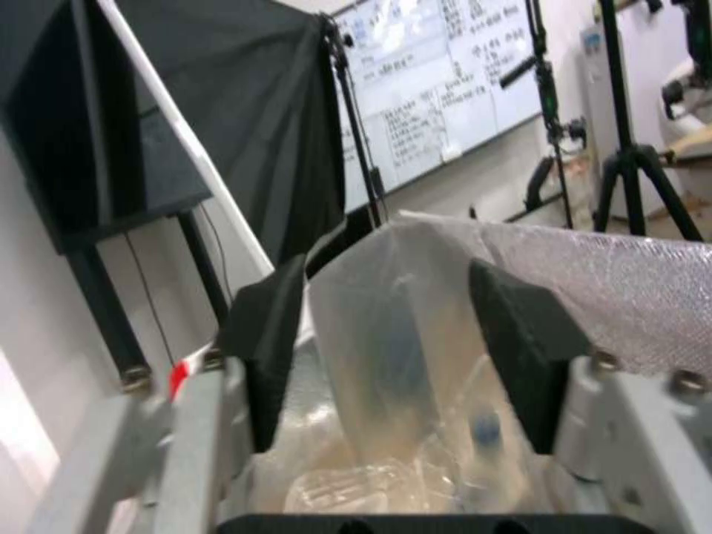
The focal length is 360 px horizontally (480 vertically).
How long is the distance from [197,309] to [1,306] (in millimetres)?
609

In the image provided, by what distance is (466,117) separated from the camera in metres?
2.318

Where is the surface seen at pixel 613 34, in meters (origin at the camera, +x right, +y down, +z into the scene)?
(0.737, -0.507, 1.003)

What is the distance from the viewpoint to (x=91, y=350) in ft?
2.635

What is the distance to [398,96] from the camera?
225.1 cm

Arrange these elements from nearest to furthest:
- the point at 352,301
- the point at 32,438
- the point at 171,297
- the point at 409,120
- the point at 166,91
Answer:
1. the point at 352,301
2. the point at 32,438
3. the point at 166,91
4. the point at 171,297
5. the point at 409,120

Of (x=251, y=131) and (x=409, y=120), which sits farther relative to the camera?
(x=409, y=120)

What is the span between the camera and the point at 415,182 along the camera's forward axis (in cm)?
255.9

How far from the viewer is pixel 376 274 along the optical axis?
1.013ft

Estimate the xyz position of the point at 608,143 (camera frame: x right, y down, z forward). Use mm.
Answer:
(1806, -682, 2516)

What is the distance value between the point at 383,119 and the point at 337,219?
1.233 m

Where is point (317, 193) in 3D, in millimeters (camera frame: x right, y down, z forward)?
(-106, -159, 984)

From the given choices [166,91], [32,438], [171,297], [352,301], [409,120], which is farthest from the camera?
[409,120]

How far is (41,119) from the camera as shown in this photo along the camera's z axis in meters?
0.639

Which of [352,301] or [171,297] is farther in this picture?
[171,297]

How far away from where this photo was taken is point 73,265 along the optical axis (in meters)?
0.735

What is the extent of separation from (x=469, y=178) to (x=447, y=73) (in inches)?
23.98

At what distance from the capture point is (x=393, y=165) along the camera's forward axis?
7.641 feet

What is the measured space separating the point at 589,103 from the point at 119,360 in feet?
9.769

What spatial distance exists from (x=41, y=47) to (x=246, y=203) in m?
0.431

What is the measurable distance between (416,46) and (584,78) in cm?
125.8

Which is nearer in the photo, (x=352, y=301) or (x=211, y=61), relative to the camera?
(x=352, y=301)

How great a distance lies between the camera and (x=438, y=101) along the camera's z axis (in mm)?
2282
